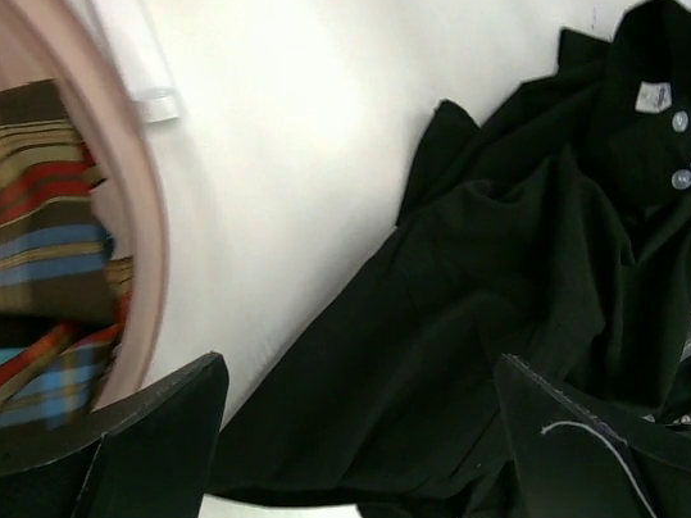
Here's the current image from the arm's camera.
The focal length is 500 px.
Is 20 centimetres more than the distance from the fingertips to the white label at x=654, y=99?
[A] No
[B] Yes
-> [A] No
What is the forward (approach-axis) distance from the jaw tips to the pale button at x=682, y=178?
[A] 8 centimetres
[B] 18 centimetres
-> [B] 18 centimetres
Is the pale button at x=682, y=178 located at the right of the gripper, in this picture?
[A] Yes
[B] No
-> [A] Yes
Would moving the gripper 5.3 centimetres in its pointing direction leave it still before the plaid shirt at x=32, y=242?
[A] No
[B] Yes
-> [B] Yes
